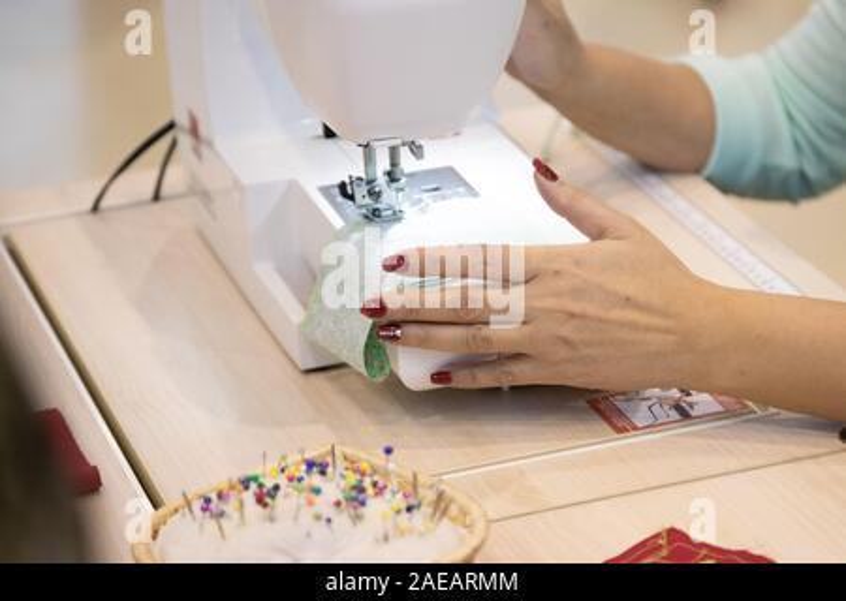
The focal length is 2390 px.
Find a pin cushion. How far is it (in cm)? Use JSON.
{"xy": [320, 515], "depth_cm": 111.7}
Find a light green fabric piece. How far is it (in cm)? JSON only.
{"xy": [348, 316], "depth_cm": 127.8}
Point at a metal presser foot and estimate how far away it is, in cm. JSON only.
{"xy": [380, 184], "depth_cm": 130.1}
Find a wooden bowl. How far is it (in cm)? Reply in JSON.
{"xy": [425, 485], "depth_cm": 113.6}
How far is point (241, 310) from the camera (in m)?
1.397
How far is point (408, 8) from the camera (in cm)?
119.5
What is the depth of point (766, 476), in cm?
123.8
